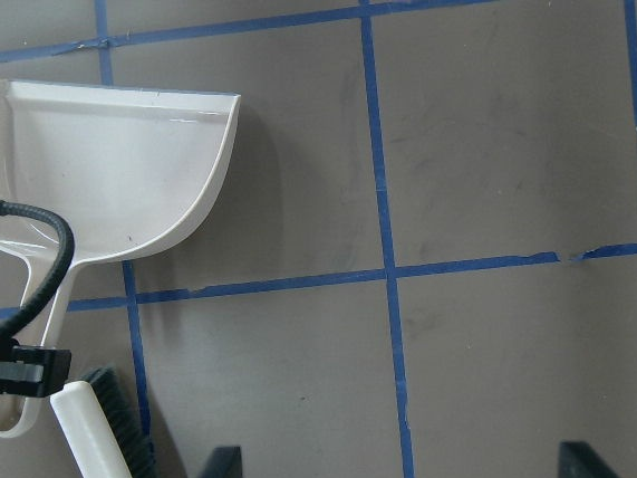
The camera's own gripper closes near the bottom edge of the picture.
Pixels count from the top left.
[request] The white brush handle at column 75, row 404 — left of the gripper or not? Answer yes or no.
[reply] Yes.
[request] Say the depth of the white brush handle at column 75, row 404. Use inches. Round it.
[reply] 17
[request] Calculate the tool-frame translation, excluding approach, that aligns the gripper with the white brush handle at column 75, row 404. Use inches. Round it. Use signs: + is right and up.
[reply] [-10, -3]
